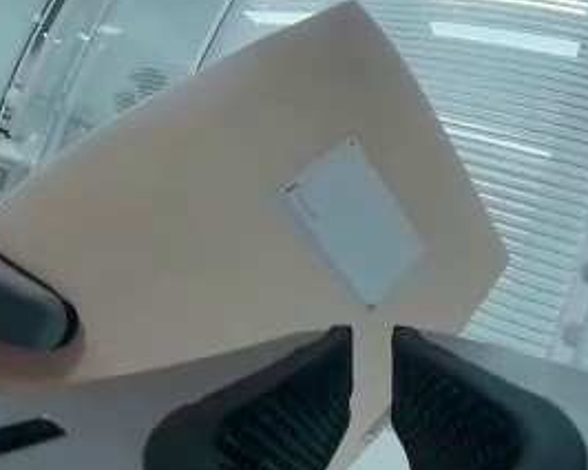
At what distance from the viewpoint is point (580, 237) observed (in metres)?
0.44

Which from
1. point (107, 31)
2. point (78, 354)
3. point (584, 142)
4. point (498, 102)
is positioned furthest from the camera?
point (107, 31)

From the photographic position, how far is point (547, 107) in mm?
468

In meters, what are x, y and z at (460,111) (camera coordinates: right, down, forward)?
(0.321, -0.234, 0.559)

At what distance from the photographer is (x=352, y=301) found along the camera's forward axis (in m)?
0.18

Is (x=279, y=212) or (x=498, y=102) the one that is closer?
(x=279, y=212)

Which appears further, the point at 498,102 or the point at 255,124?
the point at 498,102

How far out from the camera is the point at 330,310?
7.13 inches

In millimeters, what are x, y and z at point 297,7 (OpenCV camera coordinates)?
(-14, -624, 793)

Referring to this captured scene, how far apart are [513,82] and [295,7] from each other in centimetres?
63.0

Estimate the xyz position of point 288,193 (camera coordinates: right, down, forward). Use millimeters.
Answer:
(-3, -21, 172)

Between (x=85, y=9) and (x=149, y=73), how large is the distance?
1.29 meters

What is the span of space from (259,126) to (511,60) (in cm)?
62.4

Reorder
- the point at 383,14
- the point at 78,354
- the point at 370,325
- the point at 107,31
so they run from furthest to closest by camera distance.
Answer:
the point at 107,31, the point at 383,14, the point at 370,325, the point at 78,354

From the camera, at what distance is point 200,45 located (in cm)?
97.8

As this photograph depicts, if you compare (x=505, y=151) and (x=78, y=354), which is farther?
(x=505, y=151)

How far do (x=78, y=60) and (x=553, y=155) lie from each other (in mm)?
2126

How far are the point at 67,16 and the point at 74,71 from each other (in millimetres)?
889

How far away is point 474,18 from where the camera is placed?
0.54 m

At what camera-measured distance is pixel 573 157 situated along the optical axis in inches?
17.39

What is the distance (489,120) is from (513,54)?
159mm

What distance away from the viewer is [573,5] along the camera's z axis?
42.2cm

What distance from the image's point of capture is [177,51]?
1.04 m
